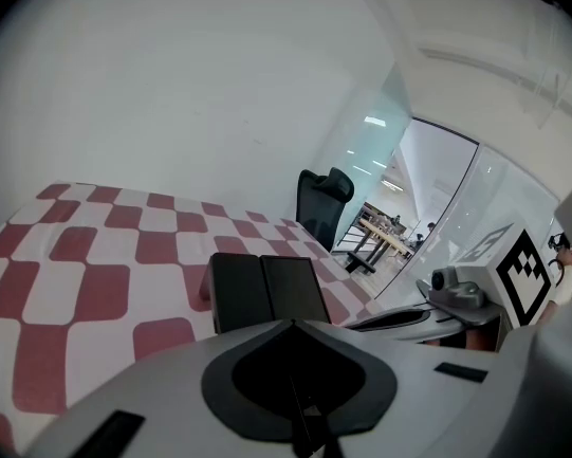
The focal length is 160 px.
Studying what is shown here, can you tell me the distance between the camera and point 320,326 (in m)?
0.09

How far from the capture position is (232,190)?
103.7cm

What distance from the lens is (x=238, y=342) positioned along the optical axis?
69 mm

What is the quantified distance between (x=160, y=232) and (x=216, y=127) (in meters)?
0.78

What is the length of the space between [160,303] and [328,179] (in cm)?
93.9

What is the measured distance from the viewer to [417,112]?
140.2cm

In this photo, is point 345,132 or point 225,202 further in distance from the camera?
point 345,132

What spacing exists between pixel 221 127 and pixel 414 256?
2.08 metres

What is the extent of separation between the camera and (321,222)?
3.619 feet

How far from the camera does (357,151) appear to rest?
1.43 meters

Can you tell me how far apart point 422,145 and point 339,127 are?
5.211ft

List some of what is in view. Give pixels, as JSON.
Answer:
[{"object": "checked cloth", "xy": [81, 287]}]

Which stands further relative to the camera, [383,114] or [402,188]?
[402,188]

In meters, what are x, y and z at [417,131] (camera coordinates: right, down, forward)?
(1.732, -1.344, 1.598)

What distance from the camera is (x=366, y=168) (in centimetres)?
163.2

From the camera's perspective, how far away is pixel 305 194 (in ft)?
3.09

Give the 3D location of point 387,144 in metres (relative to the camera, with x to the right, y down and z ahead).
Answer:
(1.159, -1.000, 1.552)
